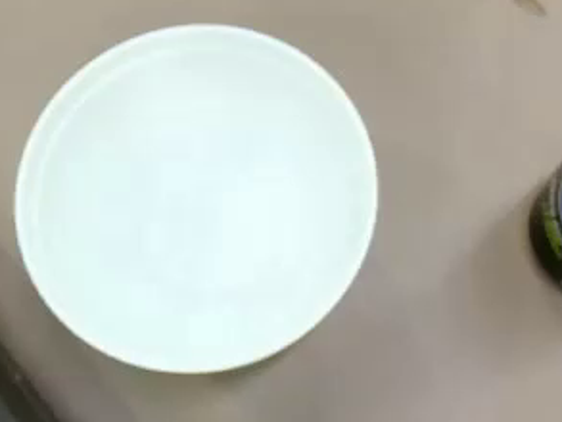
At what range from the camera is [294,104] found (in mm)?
217

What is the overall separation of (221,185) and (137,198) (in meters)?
0.026

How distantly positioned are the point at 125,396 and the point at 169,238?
0.068 m

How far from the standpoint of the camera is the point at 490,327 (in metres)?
0.243

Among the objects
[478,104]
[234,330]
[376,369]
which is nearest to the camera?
[234,330]

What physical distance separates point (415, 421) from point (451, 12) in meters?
0.165

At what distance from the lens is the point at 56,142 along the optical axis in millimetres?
212

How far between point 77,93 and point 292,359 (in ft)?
0.381

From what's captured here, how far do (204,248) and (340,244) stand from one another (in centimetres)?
4.0

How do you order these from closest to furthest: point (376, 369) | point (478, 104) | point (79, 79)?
point (79, 79) → point (376, 369) → point (478, 104)

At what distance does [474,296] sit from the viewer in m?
0.247

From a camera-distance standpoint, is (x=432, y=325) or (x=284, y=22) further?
(x=284, y=22)

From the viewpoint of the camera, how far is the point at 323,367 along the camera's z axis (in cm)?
23.9

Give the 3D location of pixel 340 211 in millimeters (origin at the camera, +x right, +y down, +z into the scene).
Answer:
(18, 0, 206)

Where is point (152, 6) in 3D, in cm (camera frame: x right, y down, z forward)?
(-5.2, -8.7, 28.3)

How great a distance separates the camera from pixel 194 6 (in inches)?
11.14

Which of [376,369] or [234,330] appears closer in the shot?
[234,330]

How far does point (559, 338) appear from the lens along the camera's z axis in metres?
0.242

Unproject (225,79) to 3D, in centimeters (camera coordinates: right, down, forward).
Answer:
(-1.7, -4.2, 21.9)

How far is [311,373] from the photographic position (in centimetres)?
23.8

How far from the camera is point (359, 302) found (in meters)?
0.246

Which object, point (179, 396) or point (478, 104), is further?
point (478, 104)

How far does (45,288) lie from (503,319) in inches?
6.28
